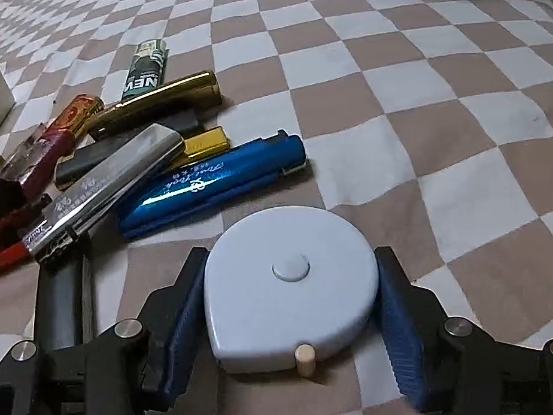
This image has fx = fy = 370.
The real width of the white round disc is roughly 4.7 cm.
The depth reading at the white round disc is 9.6 cm.
